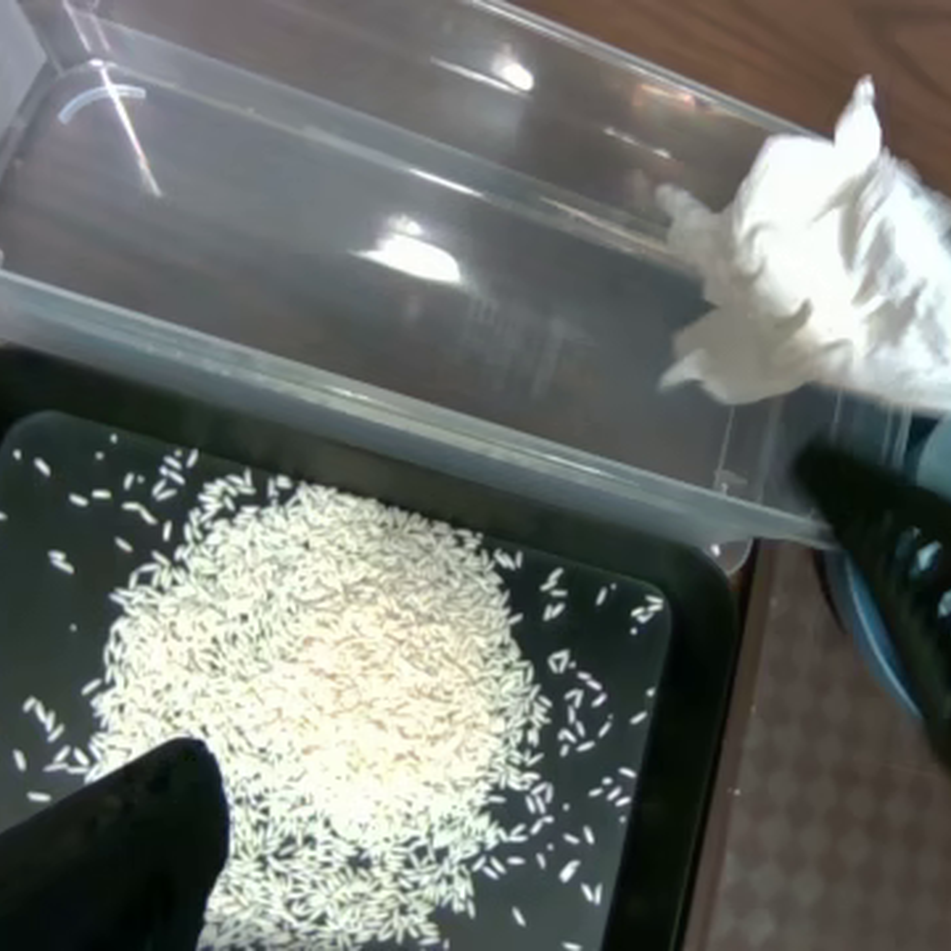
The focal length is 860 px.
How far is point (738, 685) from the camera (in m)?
0.34
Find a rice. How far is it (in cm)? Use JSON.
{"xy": [315, 648], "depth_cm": 29.9}
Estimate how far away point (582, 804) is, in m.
0.32
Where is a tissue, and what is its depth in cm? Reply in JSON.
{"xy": [838, 268], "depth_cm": 20.0}
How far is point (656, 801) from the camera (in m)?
0.32
